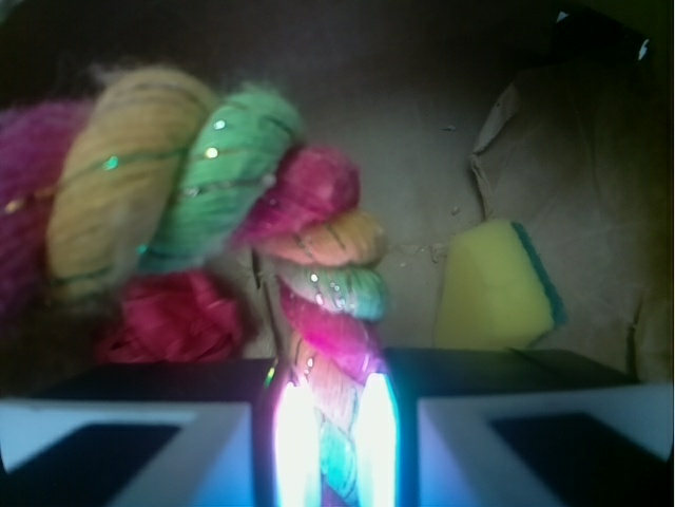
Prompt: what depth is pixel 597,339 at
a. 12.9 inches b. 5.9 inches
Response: b

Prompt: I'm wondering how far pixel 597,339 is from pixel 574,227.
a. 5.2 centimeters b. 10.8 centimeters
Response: a

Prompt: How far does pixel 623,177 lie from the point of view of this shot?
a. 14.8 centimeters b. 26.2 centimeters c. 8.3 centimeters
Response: a

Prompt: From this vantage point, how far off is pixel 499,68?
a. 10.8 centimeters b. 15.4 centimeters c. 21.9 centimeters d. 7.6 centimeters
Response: b

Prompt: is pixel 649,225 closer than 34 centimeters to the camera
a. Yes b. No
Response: a

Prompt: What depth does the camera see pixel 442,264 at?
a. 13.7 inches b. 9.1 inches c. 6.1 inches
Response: c

